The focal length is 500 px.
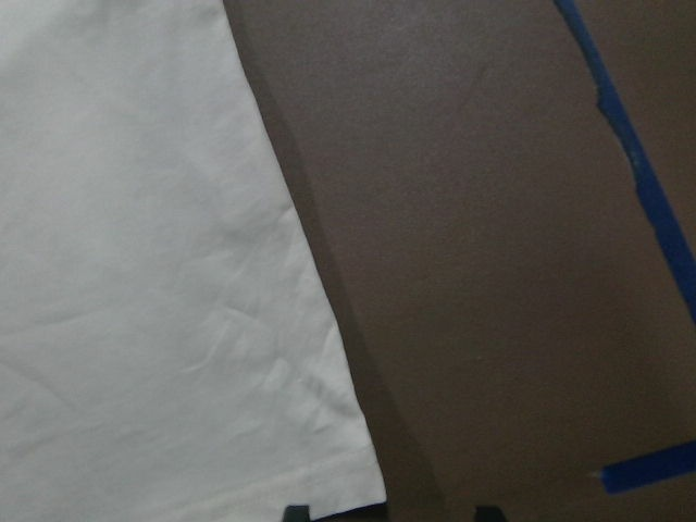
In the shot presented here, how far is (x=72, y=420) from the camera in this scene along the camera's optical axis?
21.8 centimetres

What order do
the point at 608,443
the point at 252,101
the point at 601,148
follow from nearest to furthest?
1. the point at 608,443
2. the point at 601,148
3. the point at 252,101

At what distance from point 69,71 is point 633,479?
30.9 centimetres

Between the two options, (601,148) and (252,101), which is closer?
(601,148)

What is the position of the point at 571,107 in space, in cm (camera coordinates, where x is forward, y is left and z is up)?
(21.7, -9.6, 6.6)

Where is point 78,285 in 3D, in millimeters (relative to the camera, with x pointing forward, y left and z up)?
(230, 124, -12)

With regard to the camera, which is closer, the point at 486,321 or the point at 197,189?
the point at 486,321

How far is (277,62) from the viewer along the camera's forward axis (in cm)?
24.0

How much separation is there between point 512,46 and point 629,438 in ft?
0.560

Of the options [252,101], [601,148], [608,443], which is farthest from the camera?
[252,101]

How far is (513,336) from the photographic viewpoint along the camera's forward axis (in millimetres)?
202

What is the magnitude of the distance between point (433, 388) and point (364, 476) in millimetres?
43

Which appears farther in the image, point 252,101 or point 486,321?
point 252,101

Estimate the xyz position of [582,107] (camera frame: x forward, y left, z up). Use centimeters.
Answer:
(21.6, -10.0, 6.6)

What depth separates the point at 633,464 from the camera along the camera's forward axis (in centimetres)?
18.8

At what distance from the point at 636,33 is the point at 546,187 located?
0.267 feet

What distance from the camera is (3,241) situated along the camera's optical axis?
0.239 meters

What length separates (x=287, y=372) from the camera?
20.9 cm

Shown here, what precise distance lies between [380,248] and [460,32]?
107mm

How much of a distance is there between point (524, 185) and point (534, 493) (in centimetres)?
12.2

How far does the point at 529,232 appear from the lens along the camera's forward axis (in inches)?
8.24

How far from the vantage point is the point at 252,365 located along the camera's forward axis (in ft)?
0.694

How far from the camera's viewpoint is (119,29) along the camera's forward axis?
252 mm
